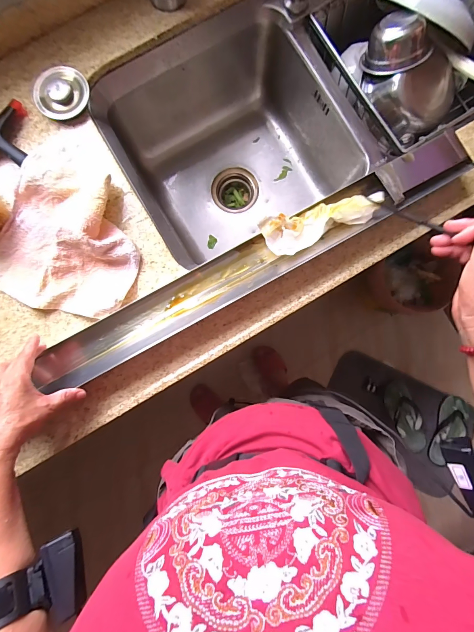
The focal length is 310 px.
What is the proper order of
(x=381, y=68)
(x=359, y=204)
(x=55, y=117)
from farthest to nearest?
1. (x=381, y=68)
2. (x=55, y=117)
3. (x=359, y=204)

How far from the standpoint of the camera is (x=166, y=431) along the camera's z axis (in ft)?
3.990

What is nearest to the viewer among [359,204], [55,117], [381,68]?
[359,204]

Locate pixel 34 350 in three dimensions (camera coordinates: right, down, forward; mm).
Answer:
(-271, 47, 410)

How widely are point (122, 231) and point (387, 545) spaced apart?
47.4 centimetres

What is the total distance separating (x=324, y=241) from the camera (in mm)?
464

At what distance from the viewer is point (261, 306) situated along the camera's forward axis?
47.0cm

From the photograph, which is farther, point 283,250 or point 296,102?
point 296,102

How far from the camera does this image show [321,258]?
0.473m

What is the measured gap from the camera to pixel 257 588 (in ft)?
0.493

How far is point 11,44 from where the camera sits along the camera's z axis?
0.472 metres

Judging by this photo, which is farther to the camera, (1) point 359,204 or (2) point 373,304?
(2) point 373,304

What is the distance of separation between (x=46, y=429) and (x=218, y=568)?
40.5cm

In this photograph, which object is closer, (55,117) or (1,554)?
(1,554)

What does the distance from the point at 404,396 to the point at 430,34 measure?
1060mm

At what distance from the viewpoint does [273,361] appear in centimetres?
118.1

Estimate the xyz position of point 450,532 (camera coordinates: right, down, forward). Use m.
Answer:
(0.756, 0.765, 1.084)

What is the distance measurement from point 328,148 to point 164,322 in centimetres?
47.7

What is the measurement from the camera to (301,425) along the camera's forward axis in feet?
1.156

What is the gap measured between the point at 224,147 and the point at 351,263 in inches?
17.69

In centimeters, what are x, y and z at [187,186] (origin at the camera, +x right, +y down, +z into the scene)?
(-11.4, -30.2, 71.2)

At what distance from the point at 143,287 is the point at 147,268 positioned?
0.095 feet

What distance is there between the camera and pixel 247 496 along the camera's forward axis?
20.5 centimetres
